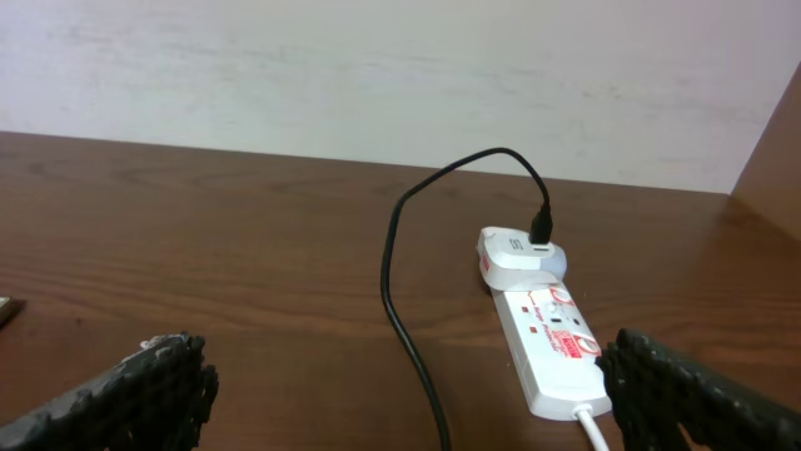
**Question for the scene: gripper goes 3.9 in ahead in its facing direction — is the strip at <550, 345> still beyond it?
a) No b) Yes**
b

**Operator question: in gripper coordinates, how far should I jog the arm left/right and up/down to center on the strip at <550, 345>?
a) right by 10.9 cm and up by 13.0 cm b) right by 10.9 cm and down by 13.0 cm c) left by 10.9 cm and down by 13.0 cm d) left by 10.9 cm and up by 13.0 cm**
b

